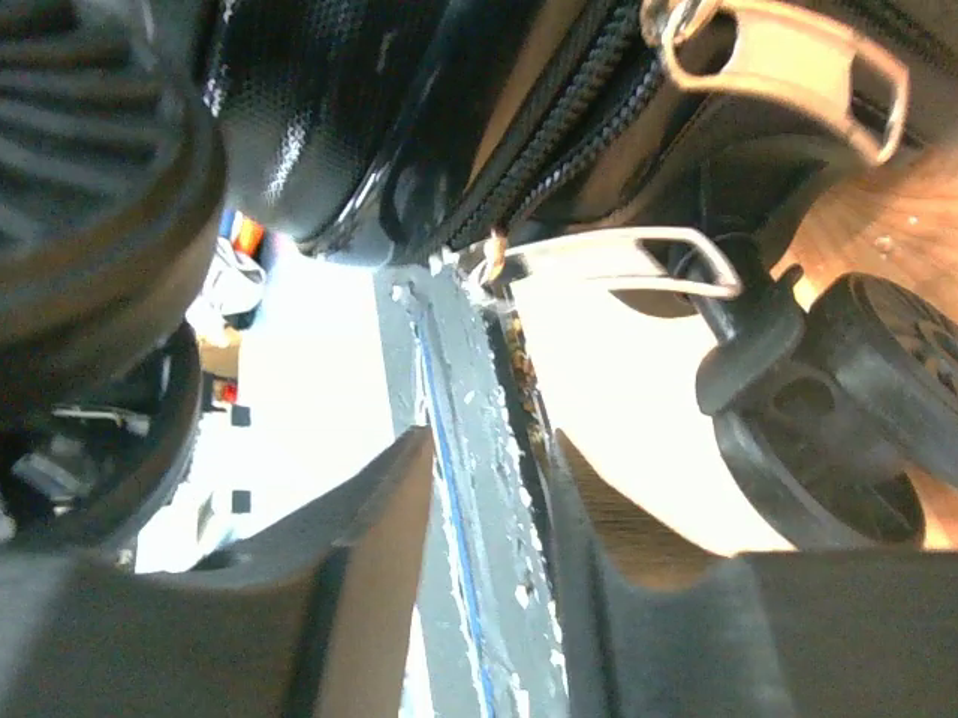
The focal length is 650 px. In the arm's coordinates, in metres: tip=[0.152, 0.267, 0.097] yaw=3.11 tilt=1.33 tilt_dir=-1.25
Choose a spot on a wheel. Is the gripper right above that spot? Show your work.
Wheel: pixel (955, 412)
Going straight down, the gripper lands at: (724, 464)
Offset right in the picture ≈ 0.082 m
Offset up in the picture ≈ -0.001 m
Picture right, in the arm's axes = (cos(yaw), sin(yaw)) = (cos(3.11), sin(3.11)) = (-1.000, 0.032)
Picture up, in the arm's axes = (-sin(yaw), cos(yaw)) = (-0.032, -1.000)
Move = offset right · picture right + offset up · picture up = 0.082 · (-1.000, 0.032) + (-0.001) · (-0.032, -1.000) = (-0.082, 0.004) m
New position = tip + move = (0.152, 0.267) + (-0.082, 0.004) = (0.070, 0.271) m
Distance to move = √((-0.082)² + 0.004²) = 0.082 m
Lined up (within 0.02 m)? 0.082 ≥ 0.02, so no
